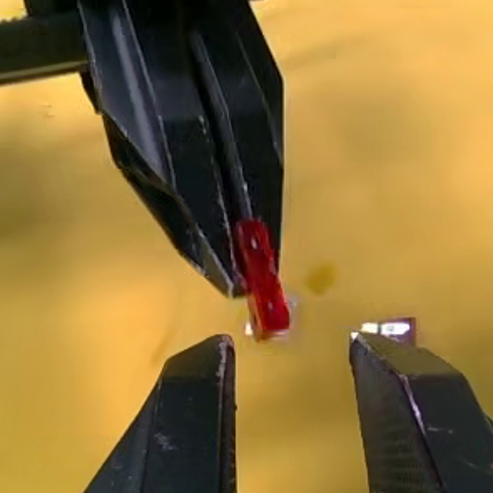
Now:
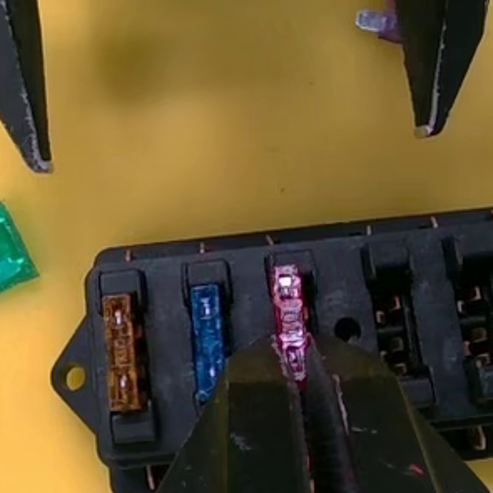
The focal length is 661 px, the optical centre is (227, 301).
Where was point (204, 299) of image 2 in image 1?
out of view
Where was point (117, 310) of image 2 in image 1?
out of view
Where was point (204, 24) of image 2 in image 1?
[263, 388]
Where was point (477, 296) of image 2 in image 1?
out of view
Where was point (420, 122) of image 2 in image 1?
hidden
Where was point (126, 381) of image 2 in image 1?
out of view
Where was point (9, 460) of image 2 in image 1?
out of view
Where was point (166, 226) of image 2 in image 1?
out of view
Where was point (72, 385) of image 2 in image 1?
out of view
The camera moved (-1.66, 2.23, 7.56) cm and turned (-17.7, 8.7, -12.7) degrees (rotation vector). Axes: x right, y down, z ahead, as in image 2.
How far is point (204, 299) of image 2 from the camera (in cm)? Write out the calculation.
Match in image 1: out of view, so can't triangulate
Depth ≈ 11.4 cm
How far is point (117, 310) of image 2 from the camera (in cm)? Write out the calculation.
Match in image 1: out of view, so can't triangulate
Depth ≈ 11.2 cm
